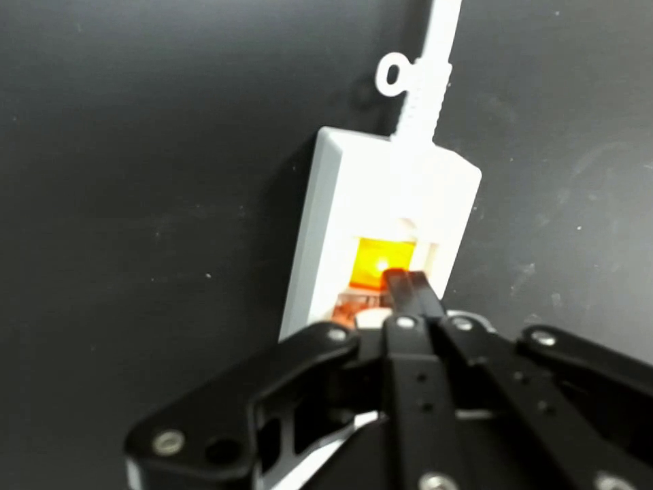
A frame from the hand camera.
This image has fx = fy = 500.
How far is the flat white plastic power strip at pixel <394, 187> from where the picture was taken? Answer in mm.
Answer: About 165 mm
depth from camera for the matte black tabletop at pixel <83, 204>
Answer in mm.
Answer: About 179 mm
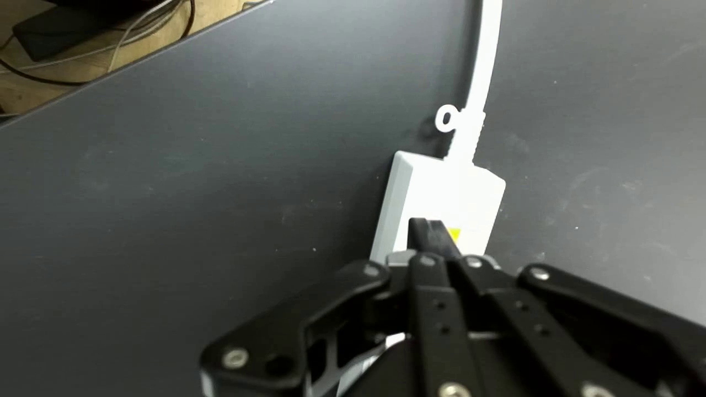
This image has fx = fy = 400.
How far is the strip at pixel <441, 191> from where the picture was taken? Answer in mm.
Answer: About 203 mm
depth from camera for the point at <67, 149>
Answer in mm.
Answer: About 200 mm
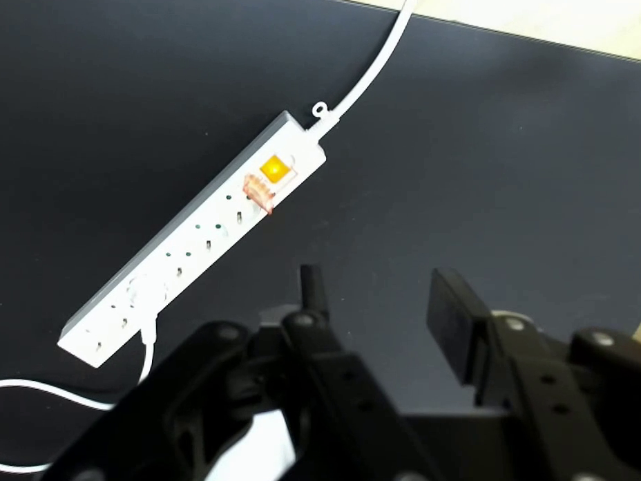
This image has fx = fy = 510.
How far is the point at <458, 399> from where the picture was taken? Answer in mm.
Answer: About 676 mm
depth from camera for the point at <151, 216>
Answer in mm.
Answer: About 483 mm
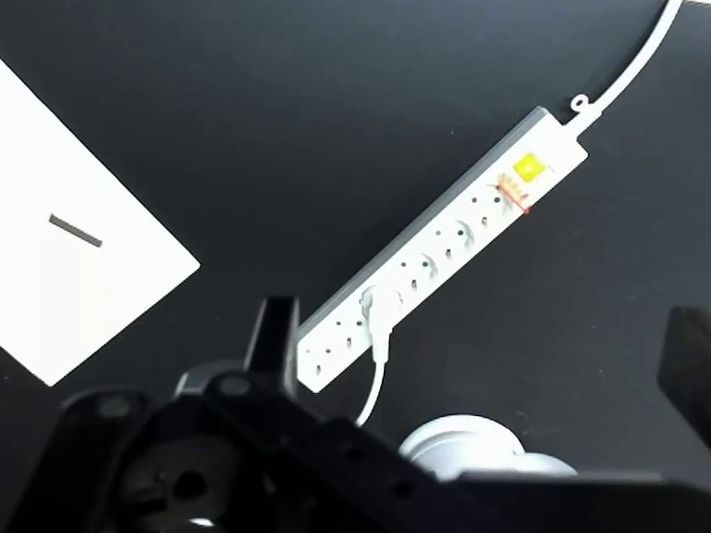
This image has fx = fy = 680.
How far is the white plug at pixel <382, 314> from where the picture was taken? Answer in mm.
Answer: About 592 mm
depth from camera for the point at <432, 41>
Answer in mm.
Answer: About 545 mm
